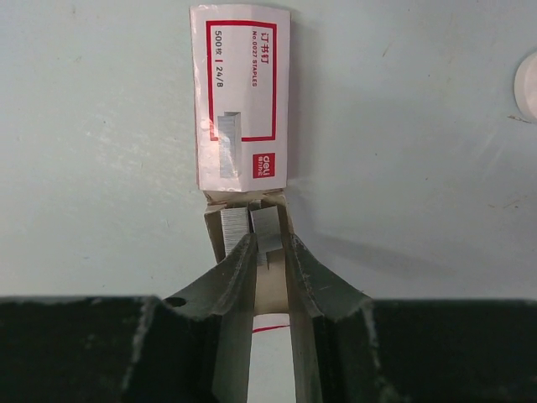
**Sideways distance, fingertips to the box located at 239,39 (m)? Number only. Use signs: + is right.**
-0.011

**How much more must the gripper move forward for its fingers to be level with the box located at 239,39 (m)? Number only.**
0.041

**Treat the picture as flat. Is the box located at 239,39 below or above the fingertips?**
above

